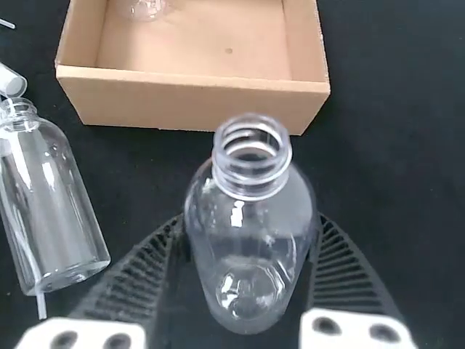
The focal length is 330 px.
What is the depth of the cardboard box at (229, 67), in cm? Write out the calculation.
True span: about 15.2 cm
Endpoints: (55, 67), (327, 67)
Span in the image = 327 - 55 = 272 px
Distance = focal length * true span / span in the image = 330 * 15.2 / 272 = 18.4 cm
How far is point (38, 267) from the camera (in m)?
0.159
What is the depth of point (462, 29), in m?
0.298
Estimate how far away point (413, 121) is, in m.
0.255
